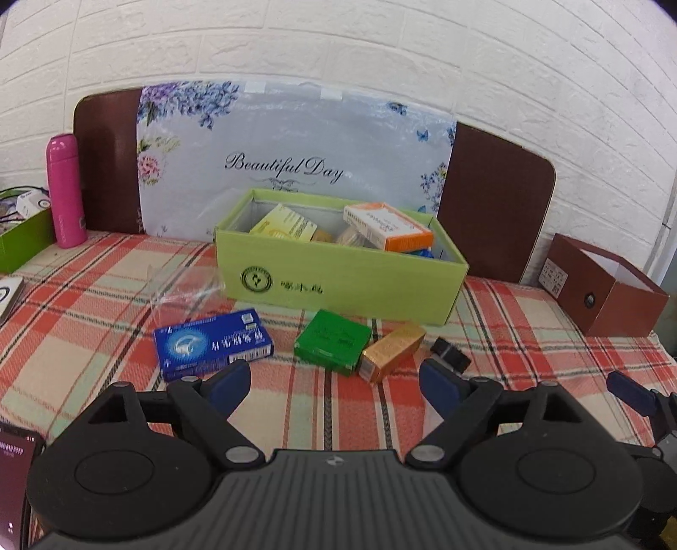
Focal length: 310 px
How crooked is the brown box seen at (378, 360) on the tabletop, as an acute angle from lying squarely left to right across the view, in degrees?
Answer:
44
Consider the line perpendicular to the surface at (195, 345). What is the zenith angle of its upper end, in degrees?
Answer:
2
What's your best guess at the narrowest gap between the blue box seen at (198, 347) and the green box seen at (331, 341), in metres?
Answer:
0.022
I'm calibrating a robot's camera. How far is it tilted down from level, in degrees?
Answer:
31
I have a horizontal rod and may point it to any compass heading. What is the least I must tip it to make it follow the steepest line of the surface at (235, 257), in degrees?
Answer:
90
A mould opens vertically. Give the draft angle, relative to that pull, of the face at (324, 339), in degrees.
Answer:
89
